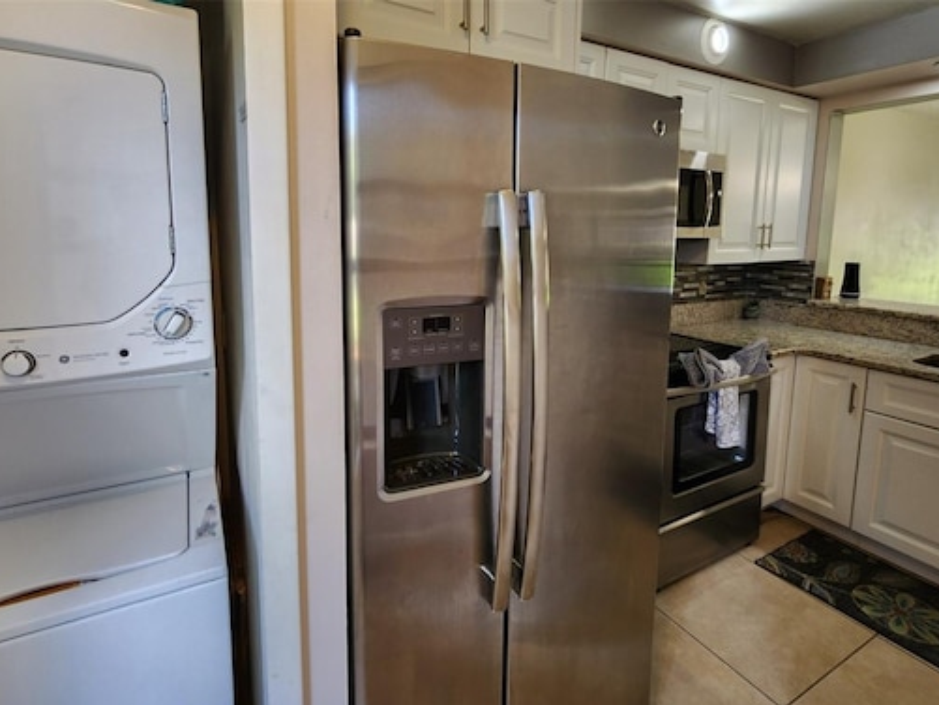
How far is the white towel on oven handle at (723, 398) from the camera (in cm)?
232.2
